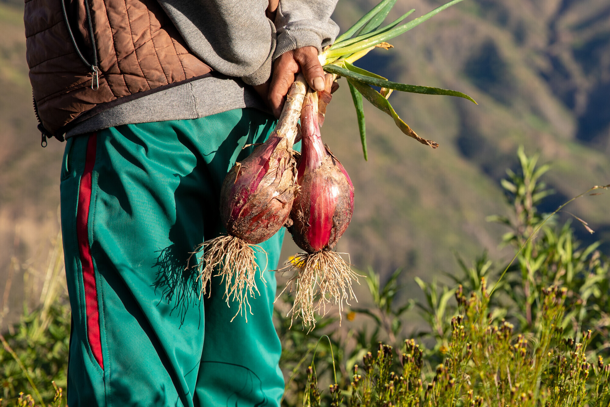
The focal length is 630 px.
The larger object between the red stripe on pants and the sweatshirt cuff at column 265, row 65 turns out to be the red stripe on pants.
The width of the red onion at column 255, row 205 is 11.1 cm.
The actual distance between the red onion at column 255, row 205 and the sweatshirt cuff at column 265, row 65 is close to 23.9 cm.
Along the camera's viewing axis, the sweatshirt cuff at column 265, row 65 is 100.8 cm out.
